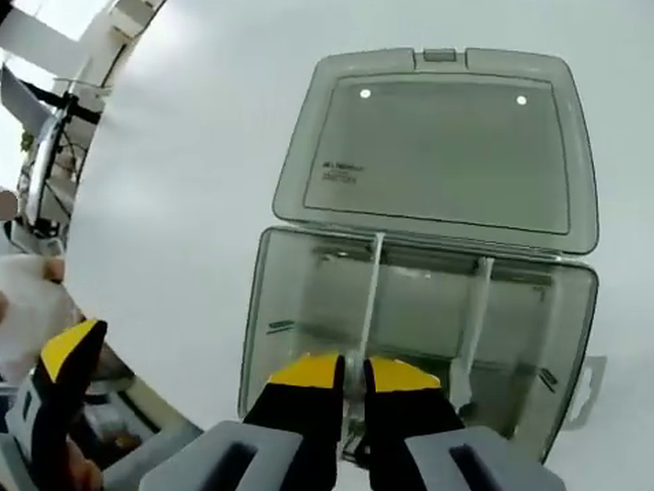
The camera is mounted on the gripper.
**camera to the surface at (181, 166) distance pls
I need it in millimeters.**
The distance from the camera to the surface at (181, 166) comes out to 267 millimeters.

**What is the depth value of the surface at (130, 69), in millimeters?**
In camera coordinates, the surface at (130, 69) has a depth of 449 millimeters.

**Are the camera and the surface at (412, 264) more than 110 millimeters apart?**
Yes

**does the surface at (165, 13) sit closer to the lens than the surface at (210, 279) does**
No

